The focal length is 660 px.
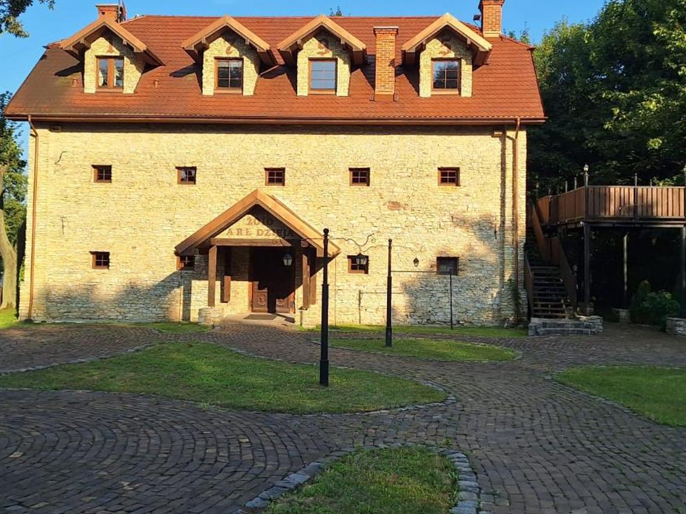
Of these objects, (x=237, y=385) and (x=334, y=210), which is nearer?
(x=237, y=385)

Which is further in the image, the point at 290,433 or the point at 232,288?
the point at 232,288

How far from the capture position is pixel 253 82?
22.4m

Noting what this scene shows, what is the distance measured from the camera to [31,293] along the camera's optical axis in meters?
22.2

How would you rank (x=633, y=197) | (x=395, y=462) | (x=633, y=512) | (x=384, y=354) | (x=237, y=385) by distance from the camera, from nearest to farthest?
(x=633, y=512) < (x=395, y=462) < (x=237, y=385) < (x=384, y=354) < (x=633, y=197)

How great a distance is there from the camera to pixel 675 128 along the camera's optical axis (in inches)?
897

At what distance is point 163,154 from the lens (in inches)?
861

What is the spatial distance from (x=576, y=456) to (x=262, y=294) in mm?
16136

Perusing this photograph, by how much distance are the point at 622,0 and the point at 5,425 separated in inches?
1173

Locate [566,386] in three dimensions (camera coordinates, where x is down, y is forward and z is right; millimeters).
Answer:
(2368, 12552, 4142)

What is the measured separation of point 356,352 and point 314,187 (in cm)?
777

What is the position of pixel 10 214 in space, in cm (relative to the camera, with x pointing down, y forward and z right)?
(-274, 4124, -2128)

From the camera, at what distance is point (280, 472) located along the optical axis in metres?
7.04

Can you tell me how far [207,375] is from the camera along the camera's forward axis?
12.3 meters

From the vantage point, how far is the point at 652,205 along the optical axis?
68.9 ft

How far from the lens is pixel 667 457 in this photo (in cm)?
803

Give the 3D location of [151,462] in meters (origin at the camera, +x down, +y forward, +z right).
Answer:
(2.21, 7.28, -2.09)

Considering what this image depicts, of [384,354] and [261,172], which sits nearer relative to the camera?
[384,354]

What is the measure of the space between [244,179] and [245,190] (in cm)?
37

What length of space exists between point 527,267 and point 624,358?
654cm

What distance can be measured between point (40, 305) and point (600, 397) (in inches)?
711

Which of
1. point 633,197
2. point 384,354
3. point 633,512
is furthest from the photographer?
point 633,197

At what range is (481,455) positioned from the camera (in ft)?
26.0
